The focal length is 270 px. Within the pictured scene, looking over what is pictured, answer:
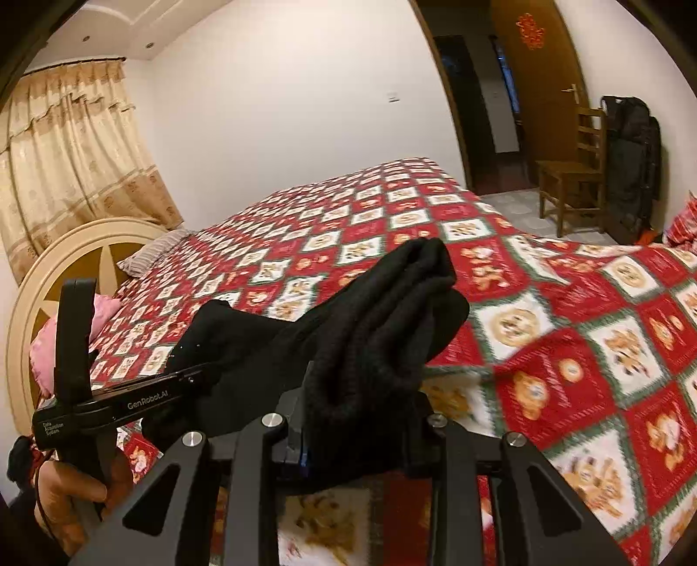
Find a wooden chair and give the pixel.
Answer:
[574,174]

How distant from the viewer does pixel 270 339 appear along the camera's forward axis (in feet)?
0.707

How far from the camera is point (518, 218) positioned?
162.8cm

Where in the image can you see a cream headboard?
(69, 248)

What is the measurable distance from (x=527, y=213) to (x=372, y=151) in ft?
4.414

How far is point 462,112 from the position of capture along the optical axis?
2.743m

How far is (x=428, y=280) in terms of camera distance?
3.73 inches

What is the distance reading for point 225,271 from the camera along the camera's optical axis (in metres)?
0.635

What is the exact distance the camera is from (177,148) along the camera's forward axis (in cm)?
182.2

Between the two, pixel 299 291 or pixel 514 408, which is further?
pixel 299 291

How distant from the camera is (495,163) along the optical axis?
3092 mm

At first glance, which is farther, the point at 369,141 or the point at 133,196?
the point at 369,141

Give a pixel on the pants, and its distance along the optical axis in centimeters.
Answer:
(383, 321), 9.1 centimeters

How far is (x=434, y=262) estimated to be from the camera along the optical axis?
0.098 meters

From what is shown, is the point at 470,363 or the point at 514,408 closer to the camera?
the point at 514,408

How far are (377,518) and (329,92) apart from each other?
2.408m

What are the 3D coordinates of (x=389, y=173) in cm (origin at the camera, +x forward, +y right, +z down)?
(91.2, 14.3, -47.3)

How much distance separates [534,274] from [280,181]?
7.337 ft

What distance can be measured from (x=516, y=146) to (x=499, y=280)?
13.910 feet

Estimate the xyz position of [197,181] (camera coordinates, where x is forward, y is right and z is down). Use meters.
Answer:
(2.014, -1.433, -1.100)
